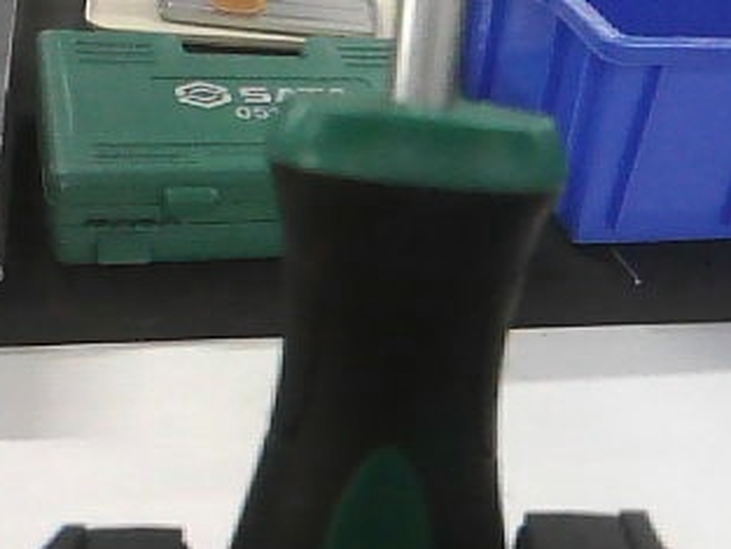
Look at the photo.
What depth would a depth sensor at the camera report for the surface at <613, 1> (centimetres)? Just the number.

115.1

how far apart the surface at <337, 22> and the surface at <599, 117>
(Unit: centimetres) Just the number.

46.7

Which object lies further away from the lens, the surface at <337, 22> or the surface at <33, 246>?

surface at <337, 22>

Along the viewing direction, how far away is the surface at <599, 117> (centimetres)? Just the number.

84.9

